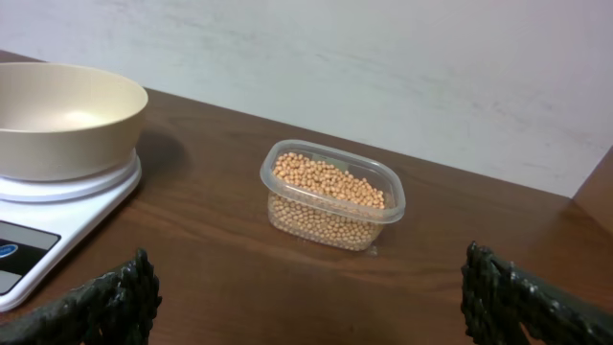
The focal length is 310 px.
**Question:** Turned upside down by a half turn, would the image show the bowl at (71, 105) in its right half?
**Answer:** yes

**Question:** Sliding the camera sideways to centre the bowl at (71, 105), which way should it move, right or left?
**Answer:** left

